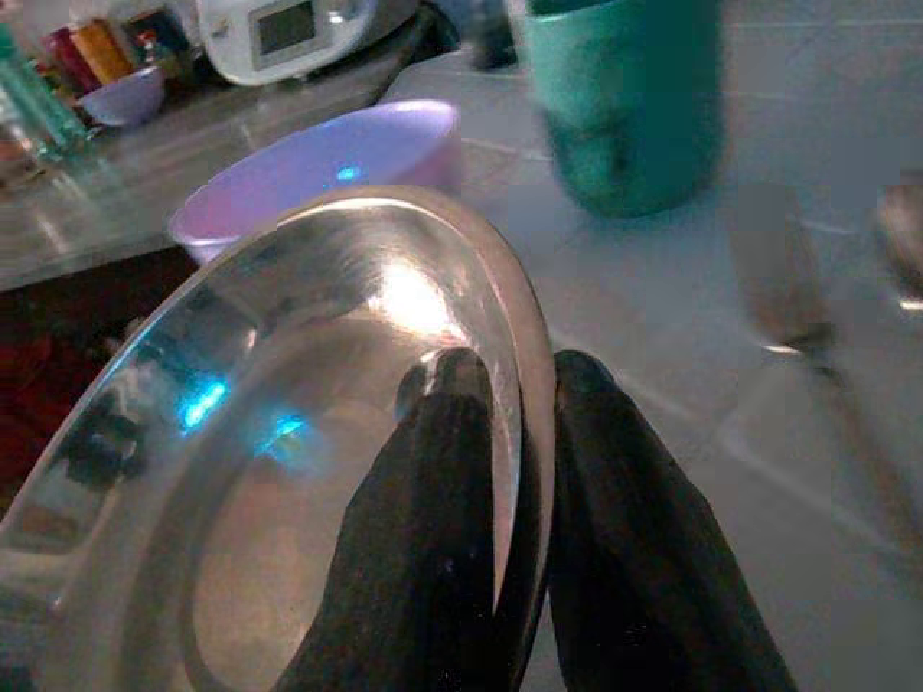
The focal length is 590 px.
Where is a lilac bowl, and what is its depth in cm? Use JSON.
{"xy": [303, 159], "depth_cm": 32.9}
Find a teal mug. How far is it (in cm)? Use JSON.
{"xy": [626, 71], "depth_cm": 20.6}
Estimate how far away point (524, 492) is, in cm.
7.4
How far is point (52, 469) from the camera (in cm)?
16.9
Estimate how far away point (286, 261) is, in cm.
16.8
